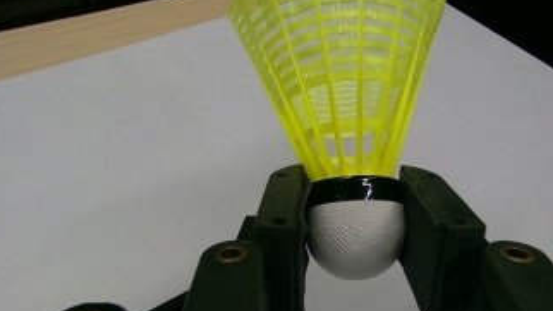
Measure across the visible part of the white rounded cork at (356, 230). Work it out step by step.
Physical span ~ 1.8 cm
Opposite edges: (356, 200), (356, 279)
Span in pixels = 279 - 200 = 79 px
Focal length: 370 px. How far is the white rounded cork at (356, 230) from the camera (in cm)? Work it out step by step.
Distance = focal length * physical span / span in pixels = 370 * 1.8 / 79 = 8.4 cm
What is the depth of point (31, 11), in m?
1.317
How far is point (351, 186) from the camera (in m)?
0.080
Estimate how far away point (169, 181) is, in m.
0.199
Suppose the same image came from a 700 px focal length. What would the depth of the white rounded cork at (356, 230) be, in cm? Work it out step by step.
Distance = focal length * physical span / span in pixels = 700 * 1.8 / 79 = 15.9 cm
